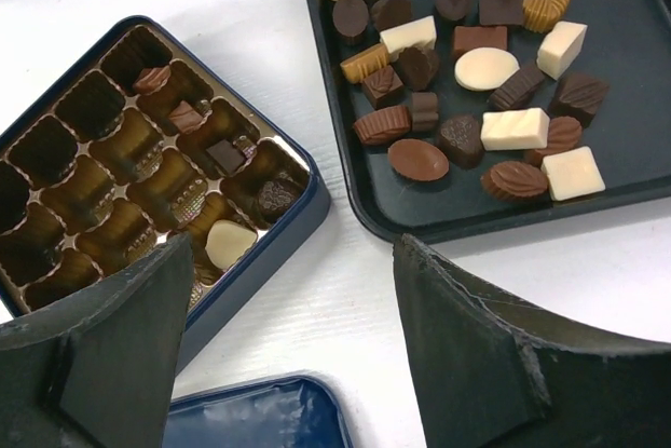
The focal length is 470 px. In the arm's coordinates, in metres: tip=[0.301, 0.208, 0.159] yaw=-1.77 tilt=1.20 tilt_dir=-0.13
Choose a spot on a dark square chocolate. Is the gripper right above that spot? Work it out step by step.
Dark square chocolate: pixel (500, 8)
Spot straight below the gripper: (333, 288)
Offset right in the image ≈ 0.116 m
Offset up in the image ≈ 0.177 m
Image right, in the arm's axes = (cos(yaw), sin(yaw)) = (cos(-1.77), sin(-1.77)) = (-0.198, -0.980)
Image up, in the arm's axes = (-sin(yaw), cos(yaw)) = (0.980, -0.198)
Move = offset right · image right + offset up · image up = 0.116 · (-0.198, -0.980) + 0.177 · (0.980, -0.198) = (0.150, -0.149) m
Goal = tip + move = (0.301, 0.208) + (0.150, -0.149) = (0.451, 0.059) m
Distance to move = √(0.150² + (-0.149)²) = 0.211 m
Lined up (within 0.02 m)? 0.211 ≥ 0.02, so no
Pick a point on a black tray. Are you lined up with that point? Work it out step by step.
Black tray: pixel (669, 48)
Spot straight below the gripper: (333, 288)
Offset right in the image ≈ 0.218 m
Offset up in the image ≈ 0.146 m
Image right, in the arm's axes = (cos(yaw), sin(yaw)) = (cos(-1.77), sin(-1.77)) = (-0.198, -0.980)
Image up, in the arm's axes = (-sin(yaw), cos(yaw)) = (0.980, -0.198)
Move = offset right · image right + offset up · image up = 0.218 · (-0.198, -0.980) + 0.146 · (0.980, -0.198) = (0.100, -0.243) m
Goal = tip + move = (0.301, 0.208) + (0.100, -0.243) = (0.401, -0.035) m
Distance to move = √(0.100² + (-0.243)²) = 0.263 m
Lined up (within 0.02 m)? 0.263 ≥ 0.02, so no
